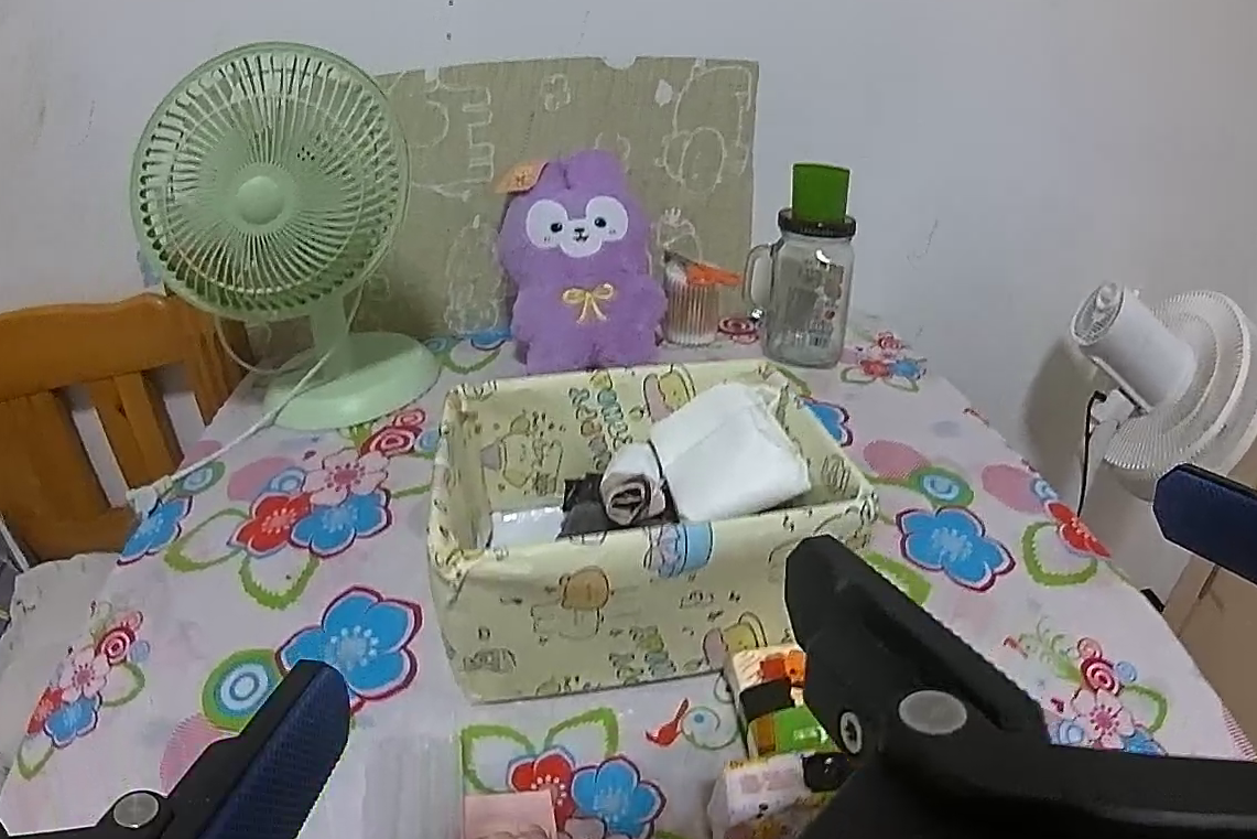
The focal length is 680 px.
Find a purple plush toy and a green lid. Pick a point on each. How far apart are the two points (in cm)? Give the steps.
Purple plush toy: pixel (572, 241), depth ≈ 57.4 cm
Green lid: pixel (816, 187), depth ≈ 54.4 cm
Difference across the image ≈ 22.0 cm
Depth difference = 57.4 - 54.4 = 3.0 cm
Total distance = sqrt(difference across the image^2 + depth difference^2) = sqrt(22.0^2 + 3.0^2) = 22.2 cm
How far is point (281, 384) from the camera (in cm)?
58.6
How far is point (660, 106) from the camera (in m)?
0.605
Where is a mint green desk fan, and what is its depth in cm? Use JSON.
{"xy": [272, 172], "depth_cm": 38.7}
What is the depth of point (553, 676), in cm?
30.7
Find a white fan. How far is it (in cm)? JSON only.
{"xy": [1190, 366], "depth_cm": 60.3}
